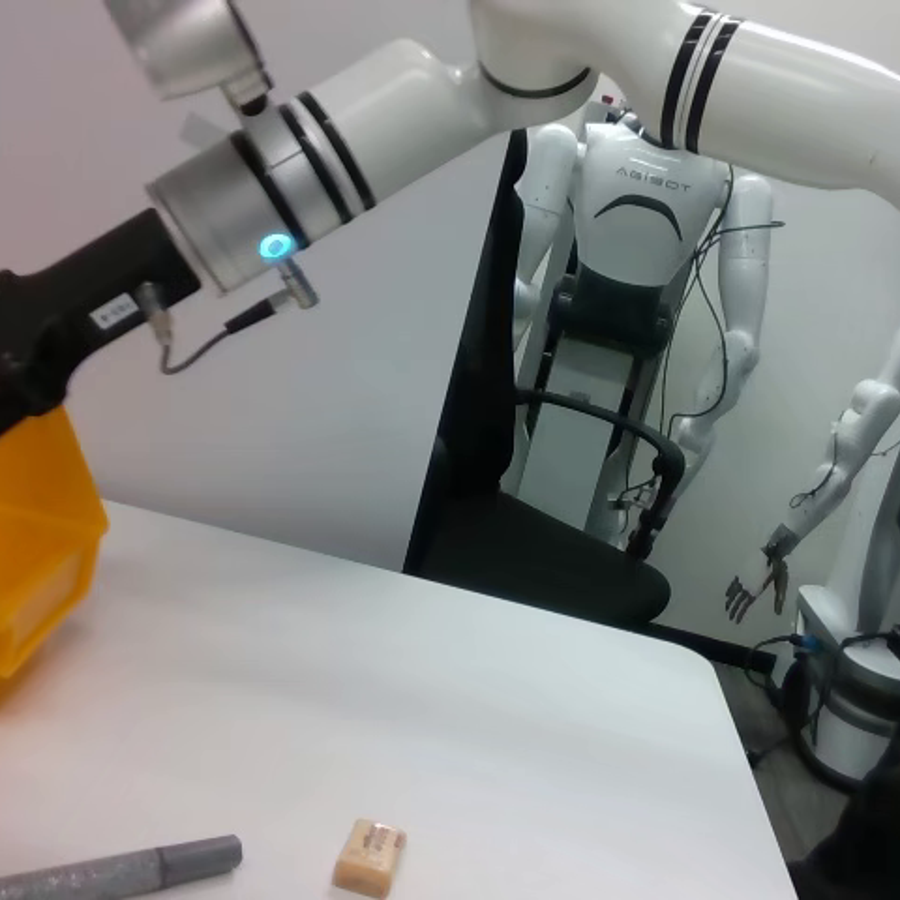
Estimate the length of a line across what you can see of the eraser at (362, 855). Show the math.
Real size: about 2.2 cm
Endpoints: (343, 850), (397, 866)
Size in the image = sqrt((397 - 343)^2 + (866 - 850)^2) = 56 px
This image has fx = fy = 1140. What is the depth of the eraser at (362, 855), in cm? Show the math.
Depth = focal length * real size / size in the image = 1140 * 2.2 / 56 = 44.8 cm
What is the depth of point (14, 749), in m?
0.485
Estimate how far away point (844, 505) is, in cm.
296.9
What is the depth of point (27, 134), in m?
0.765
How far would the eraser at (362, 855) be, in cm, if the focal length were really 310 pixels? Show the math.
Depth = focal length * real size / size in the image = 310 * 2.2 / 56 = 12.2 cm
